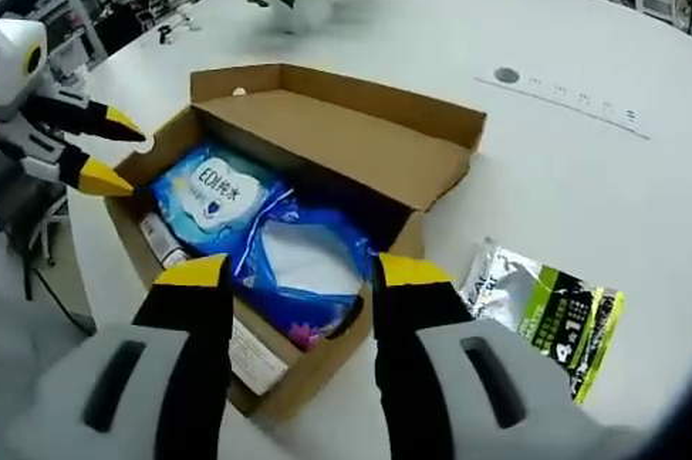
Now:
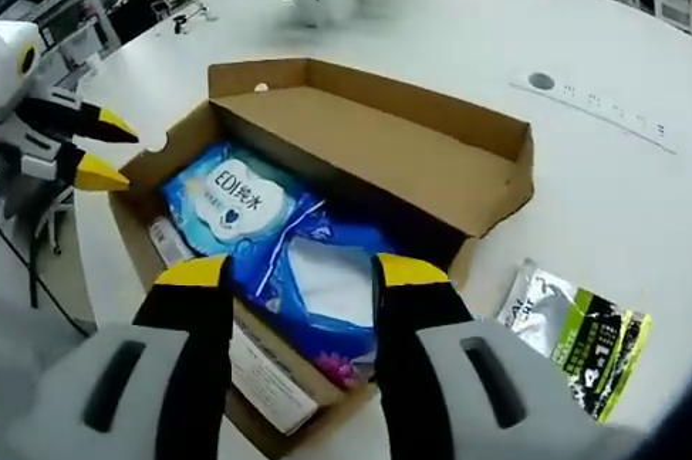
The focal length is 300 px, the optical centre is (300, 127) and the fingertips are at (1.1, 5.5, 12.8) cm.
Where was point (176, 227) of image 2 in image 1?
[164, 221]
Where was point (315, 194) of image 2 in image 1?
[286, 182]
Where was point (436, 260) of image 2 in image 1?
[388, 232]
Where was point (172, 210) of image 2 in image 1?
[161, 206]
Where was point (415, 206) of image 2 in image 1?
[373, 189]
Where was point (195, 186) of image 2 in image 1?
[181, 183]
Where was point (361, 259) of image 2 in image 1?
[326, 238]
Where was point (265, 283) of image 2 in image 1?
[242, 263]
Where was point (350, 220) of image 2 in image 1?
[315, 204]
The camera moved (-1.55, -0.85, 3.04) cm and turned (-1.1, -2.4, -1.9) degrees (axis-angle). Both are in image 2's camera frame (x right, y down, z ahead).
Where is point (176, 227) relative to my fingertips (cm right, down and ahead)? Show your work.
In image 1: (164, 221)
Lens distortion: large, but it has little effect on this depth
With the camera's turn undone = (164, 221) rotated by (1.1, 2.4, 1.9) degrees = (177, 209)
Shift in y = 209 - 227 = -18 px
Pixels from centre = 209 - 127 = 82 px
Depth = (focal length * move down - pixels from centre * move ahead) / shift = (300 * (-0.85) - 82 * 3.04) / (-18) = (-255 - 249.28) / (-18) = -504.28 / (-18) = 28.0 cm
Right of the camera: about -12.8 cm
Down from the camera: about 10.5 cm
Offset = (right, down, depth) - fingertips = (-12.8, 10.5, 28.0) - (1.1, 5.5, 12.8) = (-13.9, 5.0, 15.2) cm
Is that point where the fingertips would close? no
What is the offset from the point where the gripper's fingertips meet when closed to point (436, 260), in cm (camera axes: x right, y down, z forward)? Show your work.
In image 1: (388, 232)
Lens distortion: too large to triangulate
Estimated depth: about 15.6 cm
Right of the camera: about 8.3 cm
Down from the camera: about 8.1 cm
Offset = (right, down, depth) - fingertips = (8.3, 8.1, 15.6) - (1.1, 5.5, 12.8) = (7.2, 2.6, 2.8) cm
Is that point where the fingertips would close? no
